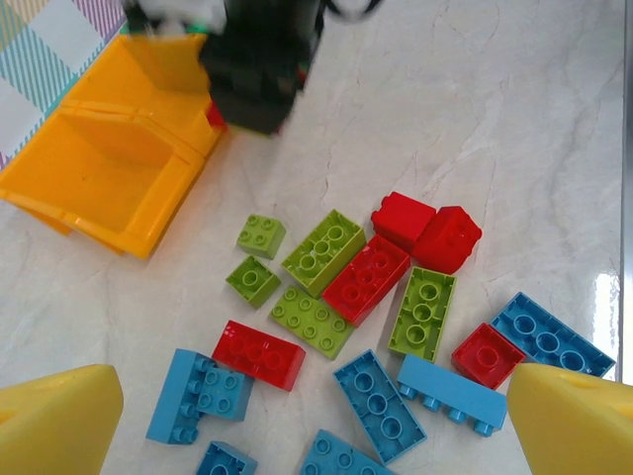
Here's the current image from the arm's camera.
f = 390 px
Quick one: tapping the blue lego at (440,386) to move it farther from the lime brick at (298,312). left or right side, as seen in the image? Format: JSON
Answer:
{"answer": "left"}
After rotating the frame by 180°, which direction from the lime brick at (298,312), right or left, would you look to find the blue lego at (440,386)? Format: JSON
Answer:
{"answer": "left"}
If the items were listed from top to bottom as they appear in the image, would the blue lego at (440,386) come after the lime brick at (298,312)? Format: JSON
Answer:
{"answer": "yes"}
